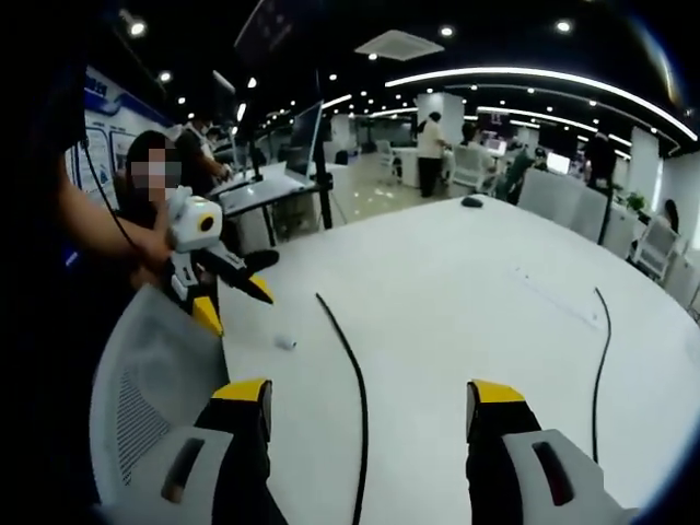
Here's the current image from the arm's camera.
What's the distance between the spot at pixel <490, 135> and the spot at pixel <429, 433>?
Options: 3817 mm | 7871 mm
3817 mm
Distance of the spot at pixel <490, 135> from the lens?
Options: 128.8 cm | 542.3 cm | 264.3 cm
264.3 cm
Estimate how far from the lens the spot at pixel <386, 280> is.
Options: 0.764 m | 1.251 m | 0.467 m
0.467 m
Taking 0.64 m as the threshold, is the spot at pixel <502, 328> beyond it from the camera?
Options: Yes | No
No
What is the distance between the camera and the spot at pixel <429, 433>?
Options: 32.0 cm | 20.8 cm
20.8 cm
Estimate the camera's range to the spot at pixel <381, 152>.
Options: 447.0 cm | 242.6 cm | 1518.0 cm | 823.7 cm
447.0 cm
